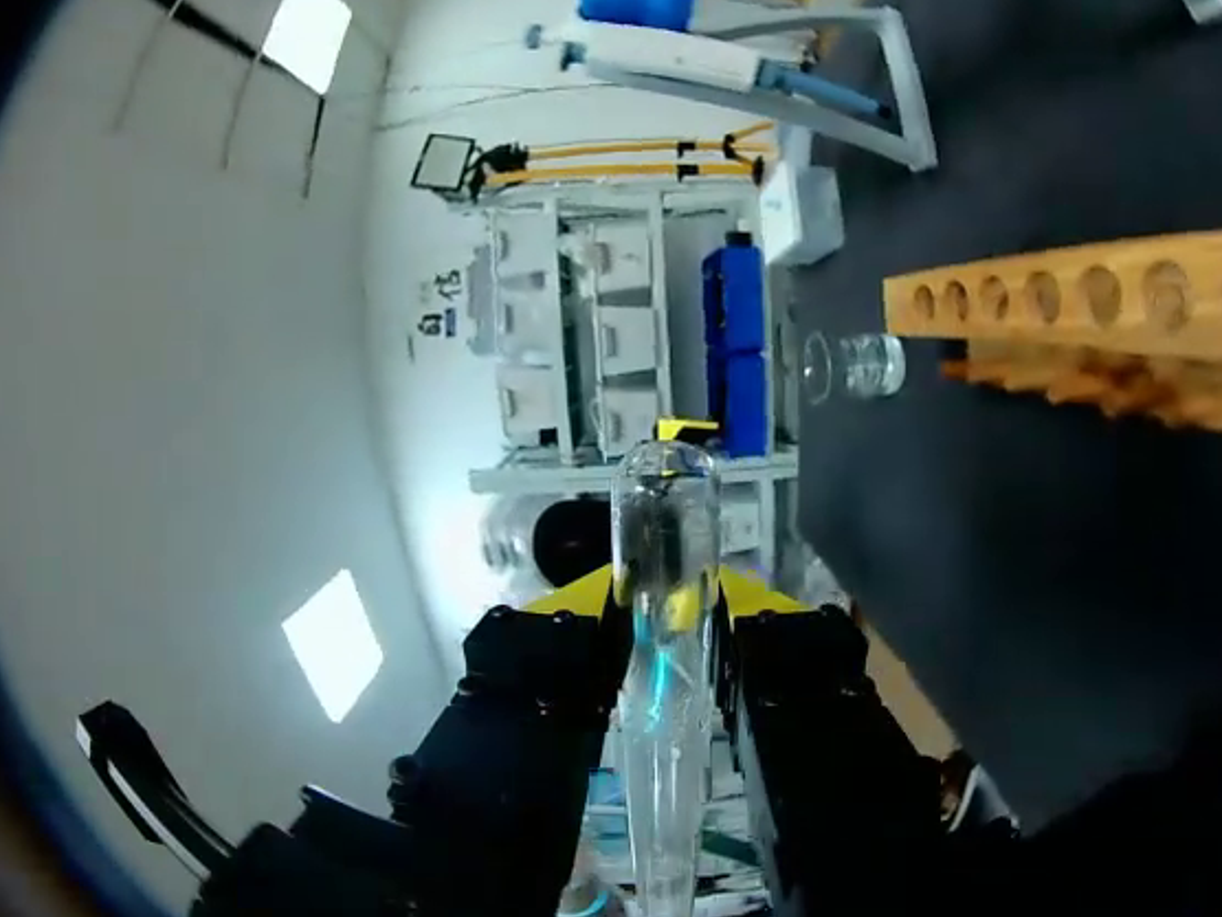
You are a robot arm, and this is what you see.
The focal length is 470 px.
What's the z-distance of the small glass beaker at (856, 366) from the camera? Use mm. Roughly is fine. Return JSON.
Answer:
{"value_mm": 383}
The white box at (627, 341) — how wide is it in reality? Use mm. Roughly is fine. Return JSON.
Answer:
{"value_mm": 227}
